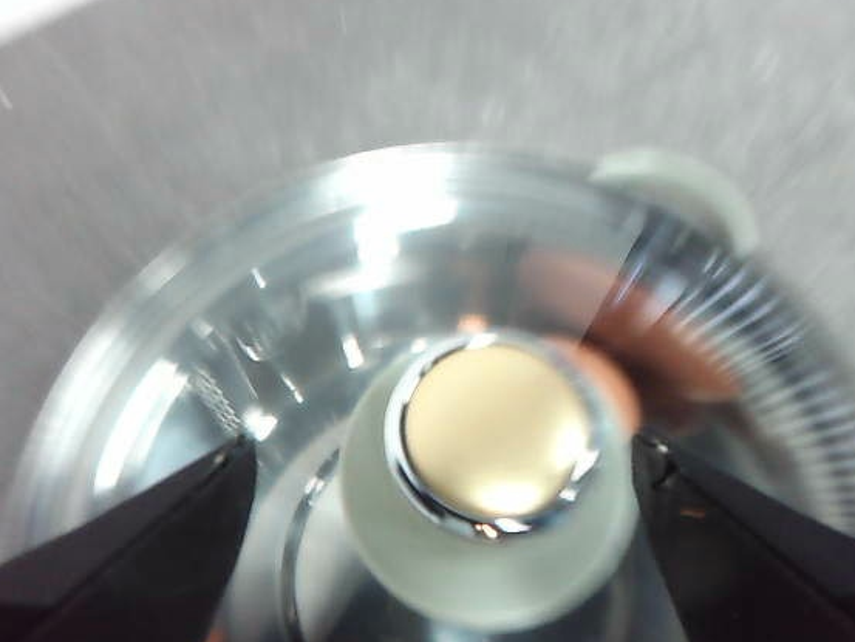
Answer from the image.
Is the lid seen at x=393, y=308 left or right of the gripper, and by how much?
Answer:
I'd say 19 millimeters to the left.
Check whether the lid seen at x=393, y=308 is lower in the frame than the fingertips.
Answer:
No.
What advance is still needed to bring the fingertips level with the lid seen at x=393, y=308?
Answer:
130 millimeters along the approach axis.
